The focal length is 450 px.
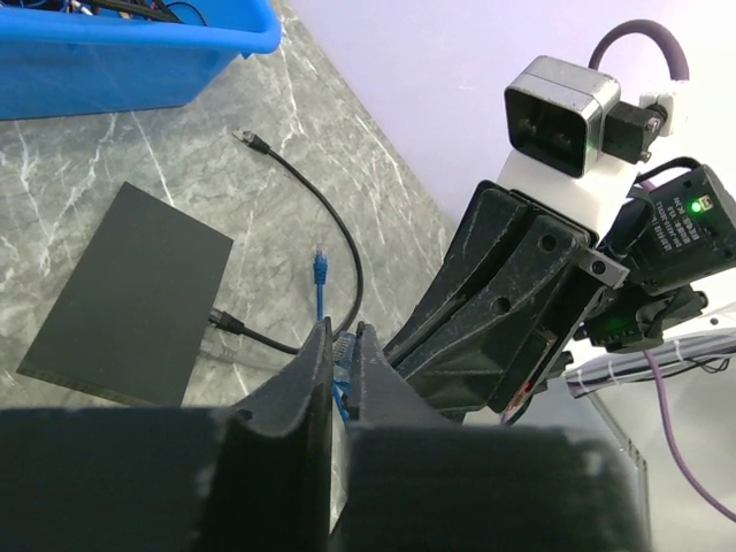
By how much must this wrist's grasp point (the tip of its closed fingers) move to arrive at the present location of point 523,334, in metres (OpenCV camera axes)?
(0.079, 0.008, 0.058)

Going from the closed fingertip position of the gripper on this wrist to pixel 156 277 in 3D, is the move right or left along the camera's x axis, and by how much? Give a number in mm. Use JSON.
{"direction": "left", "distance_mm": 154}

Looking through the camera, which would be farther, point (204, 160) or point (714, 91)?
point (714, 91)

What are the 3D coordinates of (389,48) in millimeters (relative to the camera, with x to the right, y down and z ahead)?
(35, -351, 683)

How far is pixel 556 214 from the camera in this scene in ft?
0.653

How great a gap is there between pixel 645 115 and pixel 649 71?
1.605ft

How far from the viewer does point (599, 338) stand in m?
0.311

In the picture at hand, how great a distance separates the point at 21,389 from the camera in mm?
279

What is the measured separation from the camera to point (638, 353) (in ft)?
2.401

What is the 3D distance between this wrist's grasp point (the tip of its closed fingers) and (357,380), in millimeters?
54

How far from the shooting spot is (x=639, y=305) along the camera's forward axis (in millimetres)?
285

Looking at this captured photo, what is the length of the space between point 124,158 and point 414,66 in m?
0.458

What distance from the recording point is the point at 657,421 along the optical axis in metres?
0.926

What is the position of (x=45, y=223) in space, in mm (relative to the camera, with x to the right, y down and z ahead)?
(-236, -41, 328)

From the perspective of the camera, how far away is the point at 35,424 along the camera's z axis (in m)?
0.033

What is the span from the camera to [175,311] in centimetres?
34.1

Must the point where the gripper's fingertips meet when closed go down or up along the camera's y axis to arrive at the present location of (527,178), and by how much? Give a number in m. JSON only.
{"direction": "up", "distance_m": 0.064}

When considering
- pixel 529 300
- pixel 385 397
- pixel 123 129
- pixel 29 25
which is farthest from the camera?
pixel 123 129

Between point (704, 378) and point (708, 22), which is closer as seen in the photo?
point (708, 22)

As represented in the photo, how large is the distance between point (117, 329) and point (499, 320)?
256 millimetres

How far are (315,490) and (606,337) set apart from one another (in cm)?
29.6

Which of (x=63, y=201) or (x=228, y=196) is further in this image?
(x=228, y=196)

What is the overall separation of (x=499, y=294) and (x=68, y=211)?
0.329m

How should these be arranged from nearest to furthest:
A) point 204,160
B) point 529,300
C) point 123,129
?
point 529,300 → point 123,129 → point 204,160

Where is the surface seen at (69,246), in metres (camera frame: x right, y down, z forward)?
(-0.222, -0.024, 0.333)

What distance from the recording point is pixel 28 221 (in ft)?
1.052

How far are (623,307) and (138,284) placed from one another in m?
0.339
